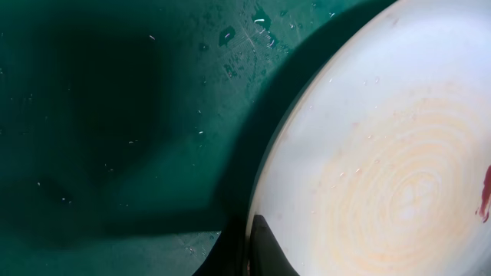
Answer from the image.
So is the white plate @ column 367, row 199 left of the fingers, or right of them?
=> right
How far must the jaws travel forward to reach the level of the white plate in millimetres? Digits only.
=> 20
